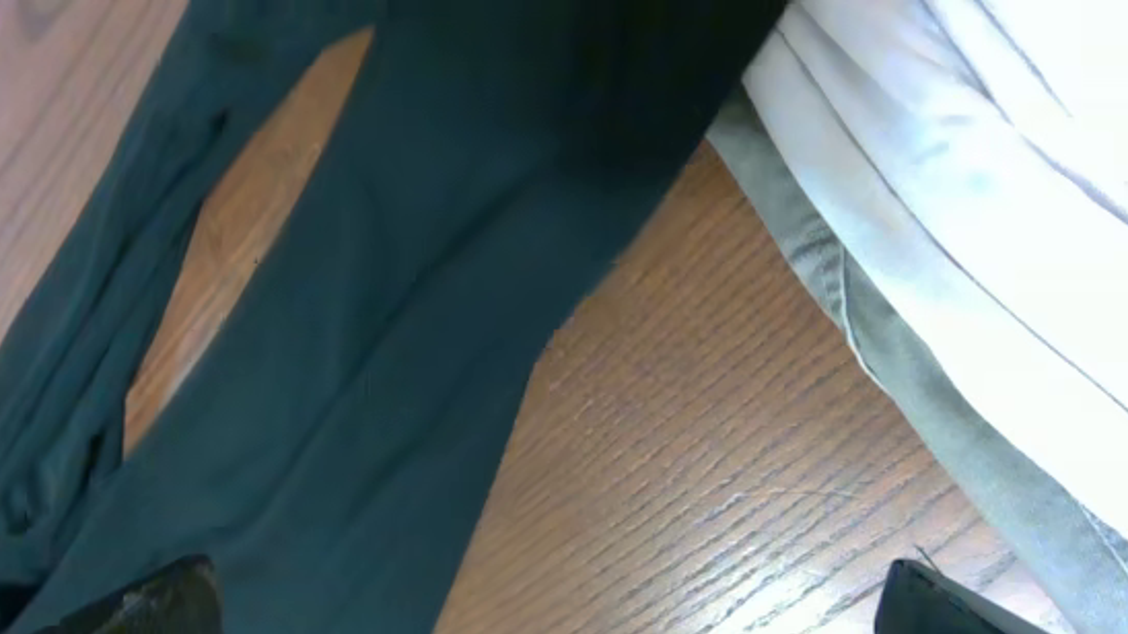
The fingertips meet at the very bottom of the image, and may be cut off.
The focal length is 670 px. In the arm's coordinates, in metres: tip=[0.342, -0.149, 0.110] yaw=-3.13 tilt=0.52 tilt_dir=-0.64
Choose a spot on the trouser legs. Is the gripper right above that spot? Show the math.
Trouser legs: at (287, 412)
Spot straight below the gripper: (711, 438)
Gap right in the picture ≈ -0.172 m
Gap up in the picture ≈ -0.007 m (measured parallel to the ground, though from here the point appears above the landing spot)
Picture right, in the arm's axes = (cos(yaw), sin(yaw)) = (cos(-3.13), sin(-3.13)) = (-1.000, -0.012)
Picture up, in the arm's axes = (-sin(yaw), cos(yaw)) = (0.012, -1.000)
Move = gap right × picture right + gap up × picture up = -0.172 × (-1.000, -0.012) + (-0.007) × (0.012, -1.000) = (0.172, 0.009) m
New position = tip + move = (0.342, -0.149) + (0.172, 0.009) = (0.514, -0.140) m
Length of the move = √(0.172² + 0.009²) = 0.172 m
Lined up (within 0.02 m)? 0.172 ≥ 0.02, so no
